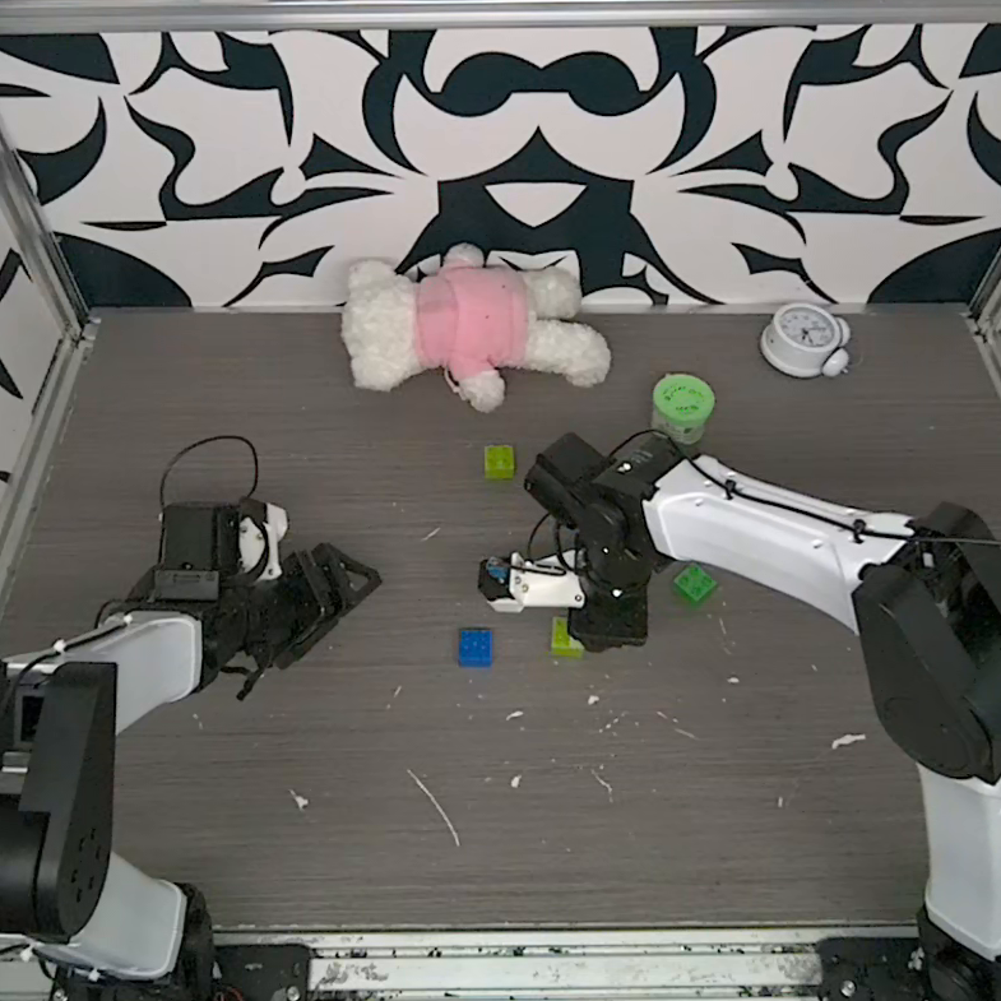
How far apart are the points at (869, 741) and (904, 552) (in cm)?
42.0
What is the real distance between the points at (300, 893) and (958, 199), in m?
1.035
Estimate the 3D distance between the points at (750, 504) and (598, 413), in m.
0.507
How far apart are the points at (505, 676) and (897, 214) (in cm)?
73.3
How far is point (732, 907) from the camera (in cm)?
79.7
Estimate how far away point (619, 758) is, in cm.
87.9
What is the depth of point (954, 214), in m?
1.184
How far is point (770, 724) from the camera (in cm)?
90.2
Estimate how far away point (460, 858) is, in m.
0.826
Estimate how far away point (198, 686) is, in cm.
68.1
